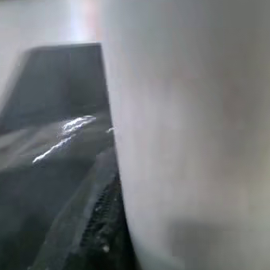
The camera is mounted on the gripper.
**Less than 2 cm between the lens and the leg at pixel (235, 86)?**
Nope.

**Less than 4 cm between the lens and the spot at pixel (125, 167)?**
Nope.

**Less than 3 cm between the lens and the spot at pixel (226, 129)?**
Nope.

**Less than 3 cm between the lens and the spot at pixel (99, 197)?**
Nope.

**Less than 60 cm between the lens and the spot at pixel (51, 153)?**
Yep.

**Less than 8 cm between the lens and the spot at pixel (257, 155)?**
Yep.

